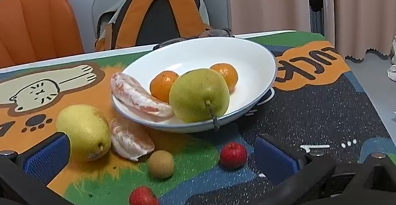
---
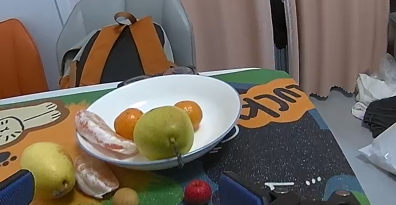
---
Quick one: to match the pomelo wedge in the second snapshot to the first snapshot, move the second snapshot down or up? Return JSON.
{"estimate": "up"}

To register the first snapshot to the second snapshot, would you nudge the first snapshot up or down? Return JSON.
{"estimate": "down"}

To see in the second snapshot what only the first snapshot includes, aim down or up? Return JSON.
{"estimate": "down"}

